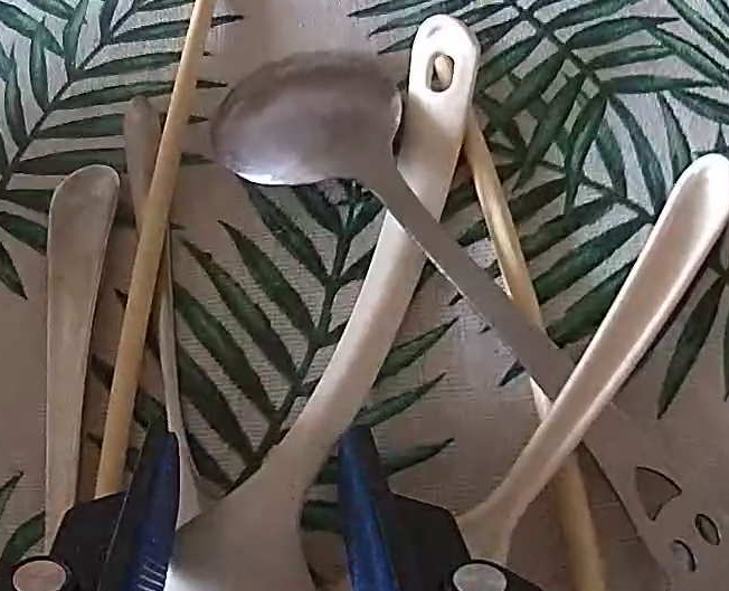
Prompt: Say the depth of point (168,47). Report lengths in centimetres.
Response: Maybe 17.8 centimetres.

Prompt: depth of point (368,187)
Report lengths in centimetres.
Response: Point (368,187) sits about 14.8 centimetres away.

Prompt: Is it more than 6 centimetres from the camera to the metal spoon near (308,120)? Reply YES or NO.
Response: YES

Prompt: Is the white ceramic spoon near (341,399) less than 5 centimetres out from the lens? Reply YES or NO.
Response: NO

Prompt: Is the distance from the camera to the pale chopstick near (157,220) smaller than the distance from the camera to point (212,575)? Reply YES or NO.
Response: NO

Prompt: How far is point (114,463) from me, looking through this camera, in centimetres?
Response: Point (114,463) sits about 13.6 centimetres away.

